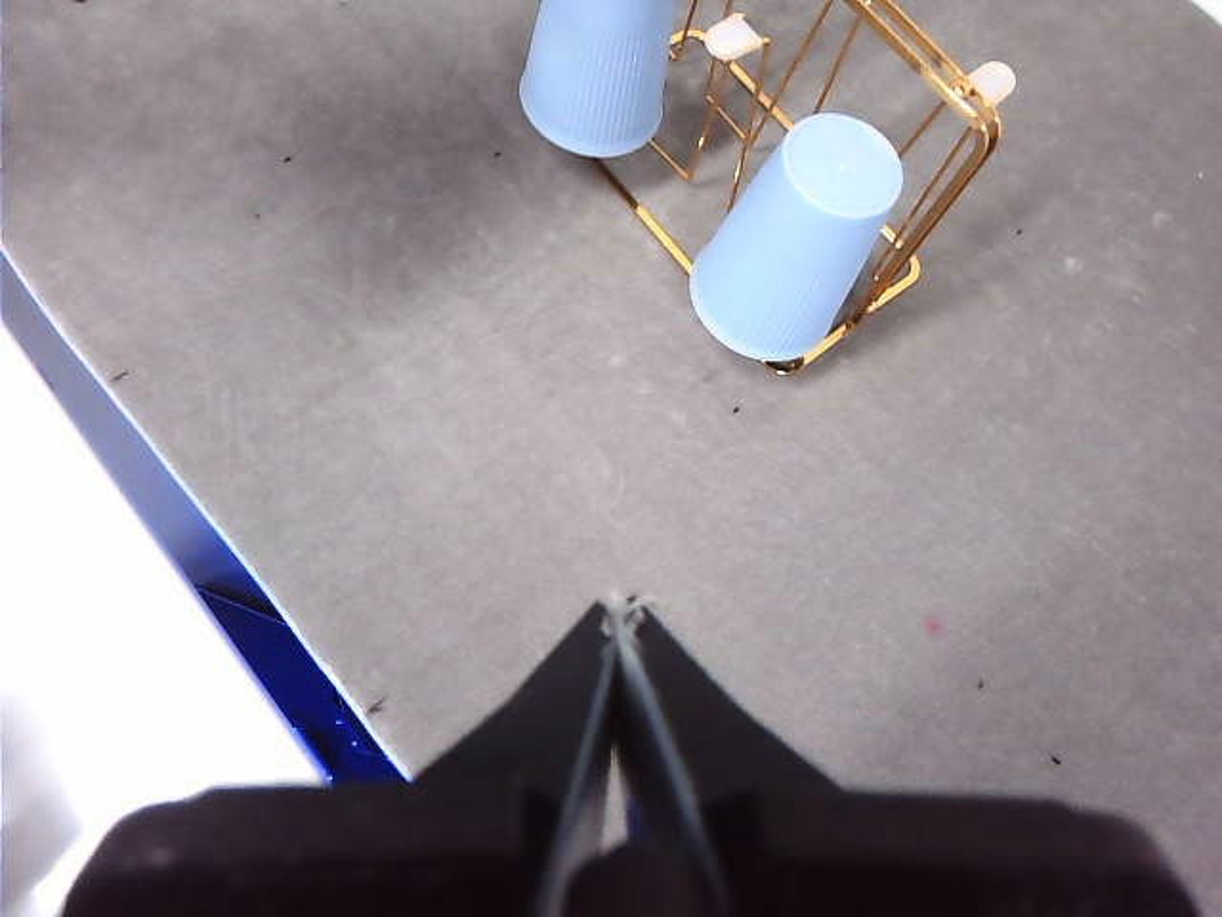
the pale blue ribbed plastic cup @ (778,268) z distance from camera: 39.8 centimetres
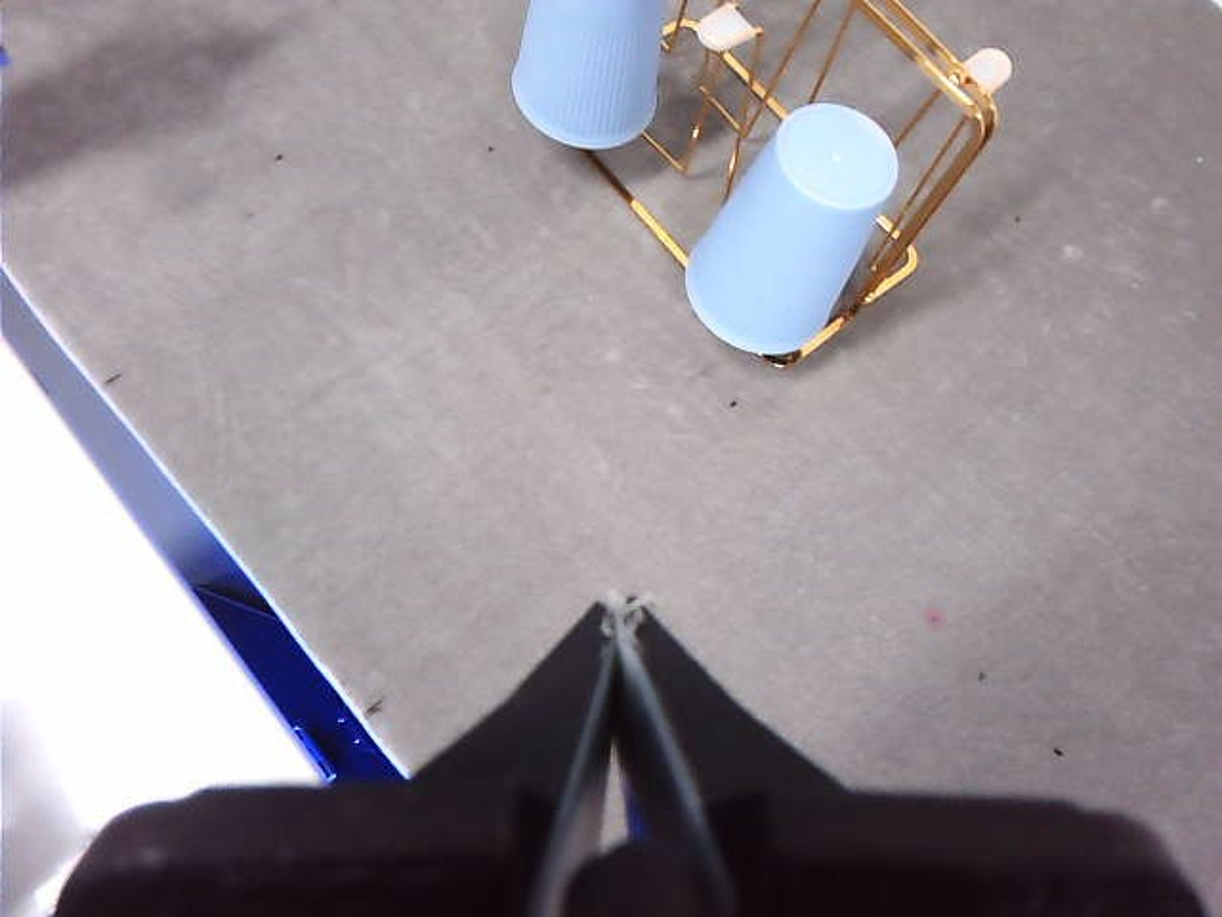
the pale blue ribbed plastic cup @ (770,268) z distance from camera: 40.1 centimetres
